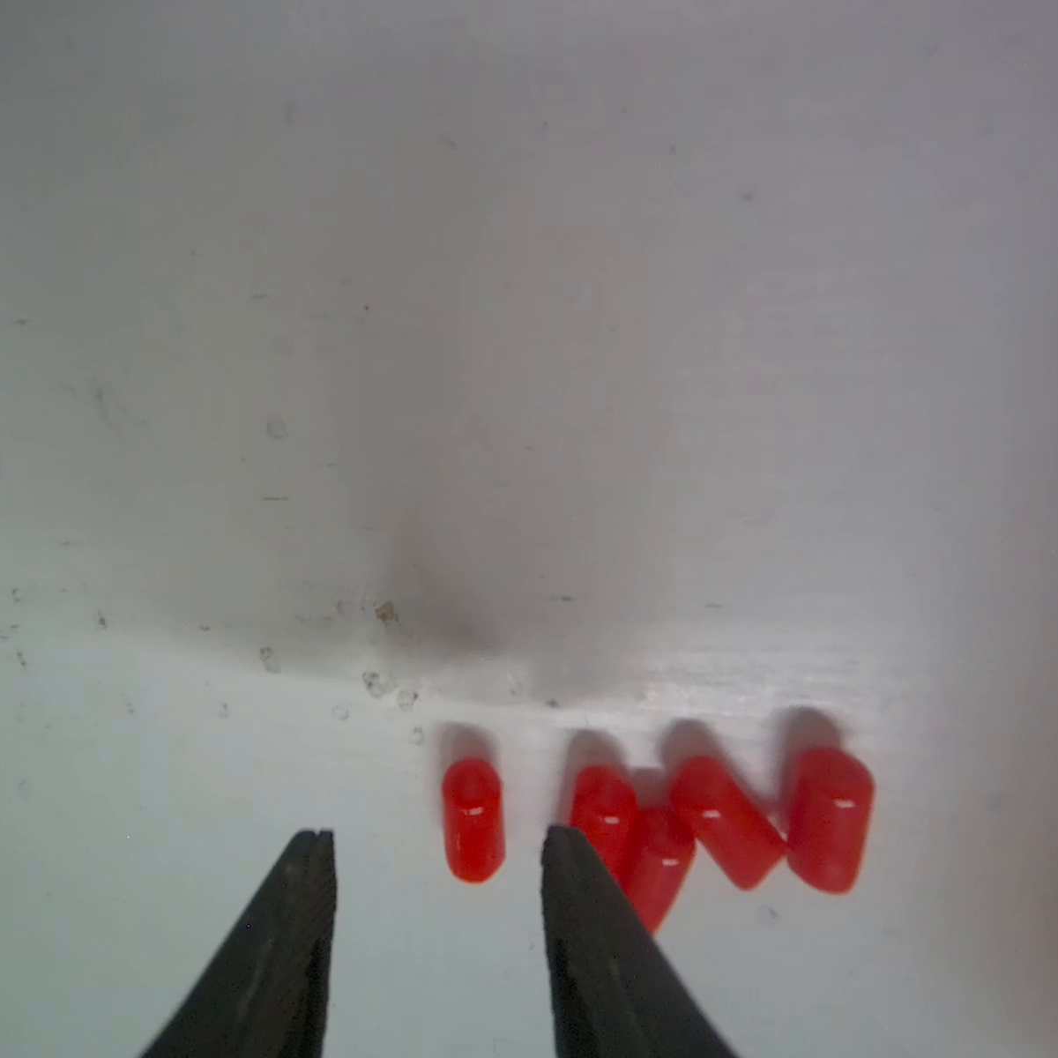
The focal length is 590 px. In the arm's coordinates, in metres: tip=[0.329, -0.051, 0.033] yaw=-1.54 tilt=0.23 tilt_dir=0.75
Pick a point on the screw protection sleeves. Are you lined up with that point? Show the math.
Screw protection sleeves: at (473, 830)
Where the gripper would land: (457, 769)
Gap right in the image: about 0.003 m
Gap up in the image: about -0.011 m
Image right, in the arm's axes = (cos(yaw), sin(yaw)) = (cos(-1.54), sin(-1.54)) = (0.031, -1.000)
Image up, in the arm's axes = (-sin(yaw), cos(yaw)) = (1.000, 0.031)
Move = gap right * image right + gap up * image up = 0.003 * (0.031, -1.000) + (-0.011) * (1.000, 0.031) = (-0.011, -0.003) m
Target = tip + move = (0.329, -0.051) + (-0.011, -0.003) = (0.318, -0.054) m
Distance to move = sqrt((-0.011)^2 + (-0.003)^2) = 0.011 m
Lined up (within 0.02 m)? 0.011 < 0.02, so yes
